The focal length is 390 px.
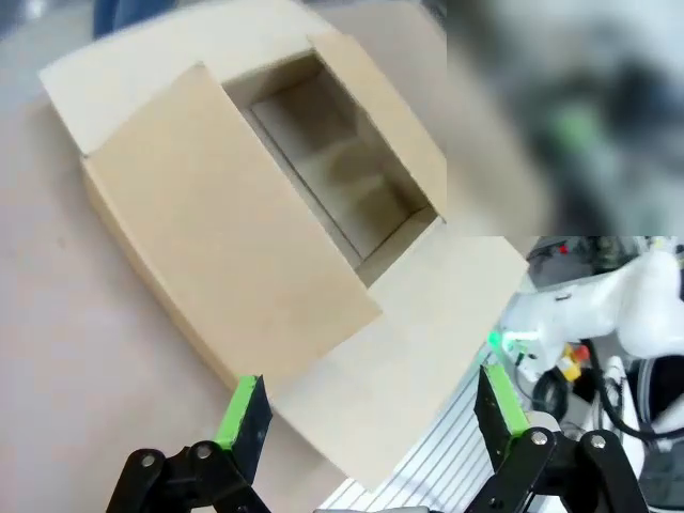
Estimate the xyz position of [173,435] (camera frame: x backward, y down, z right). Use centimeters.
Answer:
(-34.6, 17.8, -17.3)

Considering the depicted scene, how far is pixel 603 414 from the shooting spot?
0.852 metres

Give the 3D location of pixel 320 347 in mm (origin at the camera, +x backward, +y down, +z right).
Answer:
(-290, 65, -16)

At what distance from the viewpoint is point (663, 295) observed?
519 millimetres

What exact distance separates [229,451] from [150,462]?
2.3 centimetres

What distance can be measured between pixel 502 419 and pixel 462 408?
68.8 cm

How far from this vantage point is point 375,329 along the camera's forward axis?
1.208 ft

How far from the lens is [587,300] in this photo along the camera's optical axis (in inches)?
25.34

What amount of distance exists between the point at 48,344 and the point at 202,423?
181mm

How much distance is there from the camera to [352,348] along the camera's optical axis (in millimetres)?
353

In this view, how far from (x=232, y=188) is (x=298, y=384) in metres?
0.172

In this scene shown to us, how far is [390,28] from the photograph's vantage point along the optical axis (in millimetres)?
677

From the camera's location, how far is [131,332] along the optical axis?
349mm

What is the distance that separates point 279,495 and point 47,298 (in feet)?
1.082

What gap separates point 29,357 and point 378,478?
14.04 inches

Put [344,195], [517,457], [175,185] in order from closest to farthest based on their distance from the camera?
1. [517,457]
2. [175,185]
3. [344,195]

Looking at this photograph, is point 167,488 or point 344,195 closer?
point 167,488

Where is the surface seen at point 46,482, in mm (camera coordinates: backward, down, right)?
(-261, 222, -298)

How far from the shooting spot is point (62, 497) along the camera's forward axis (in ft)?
0.871

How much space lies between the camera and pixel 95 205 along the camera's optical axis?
33.2 cm

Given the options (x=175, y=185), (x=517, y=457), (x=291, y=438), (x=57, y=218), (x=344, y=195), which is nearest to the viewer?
(x=517, y=457)

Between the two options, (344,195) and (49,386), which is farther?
(344,195)
